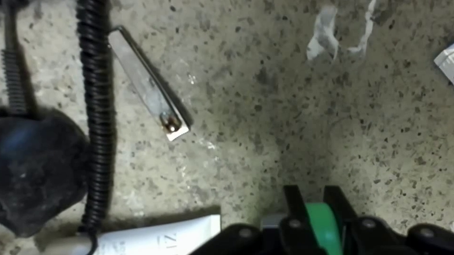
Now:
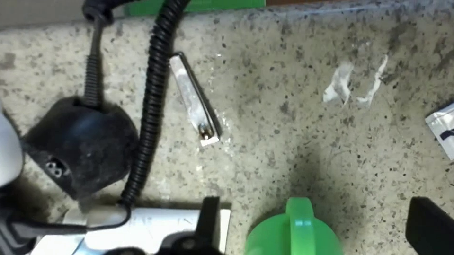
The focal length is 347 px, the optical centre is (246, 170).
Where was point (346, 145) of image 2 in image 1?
[344, 110]
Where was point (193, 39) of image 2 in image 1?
[133, 8]
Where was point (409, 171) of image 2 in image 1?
[424, 128]
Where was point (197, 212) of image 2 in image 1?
[180, 226]
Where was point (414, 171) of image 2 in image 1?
[430, 128]
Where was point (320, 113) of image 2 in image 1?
[307, 75]
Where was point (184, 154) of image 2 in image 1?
[151, 157]
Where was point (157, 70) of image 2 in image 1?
[93, 52]
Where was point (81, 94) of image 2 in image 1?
[6, 103]
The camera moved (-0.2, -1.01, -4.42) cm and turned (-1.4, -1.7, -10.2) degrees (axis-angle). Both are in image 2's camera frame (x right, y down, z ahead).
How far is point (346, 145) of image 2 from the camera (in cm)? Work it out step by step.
Match in image 1: (344, 110)
Lens distortion: small
Without the rotation = (344, 110) rotated by (1.4, 1.7, 10.2) degrees = (366, 120)
Shift in y = 120 - 145 = -25 px
Pixels from centre = 120 - 170 = -50 px
Depth = (focal length * move down - pixels from centre * move ahead) / shift = (347 * (-1.01) - (-50) * (-4.42)) / (-25) = (-350.47 - 221) / (-25) = -571.47 / (-25) = 22.9 cm
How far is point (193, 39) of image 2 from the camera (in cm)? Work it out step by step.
Match in image 1: (133, 8)
Lens distortion: small
Without the rotation = (133, 8) rotated by (1.4, 1.7, 10.2) degrees = (174, -18)
Shift in y = -18 - 39 = -57 px
Pixels from centre = -18 - 170 = -188 px
Depth = (focal length * move down - pixels from centre * move ahead) / shift = (347 * (-1.01) - (-188) * (-4.42)) / (-57) = (-350.47 - 830.96) / (-57) = -1181.43 / (-57) = 20.7 cm
